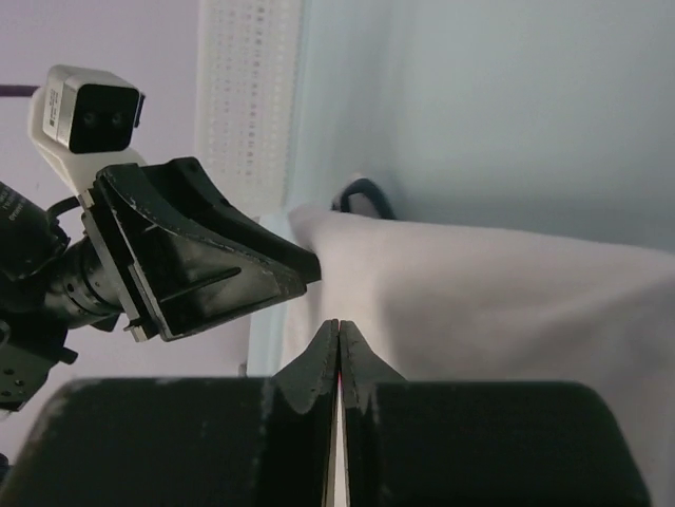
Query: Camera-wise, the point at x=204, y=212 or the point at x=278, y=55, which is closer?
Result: point at x=204, y=212
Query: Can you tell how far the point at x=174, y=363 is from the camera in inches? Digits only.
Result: 33.6
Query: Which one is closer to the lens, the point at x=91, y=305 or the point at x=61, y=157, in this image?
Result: point at x=61, y=157
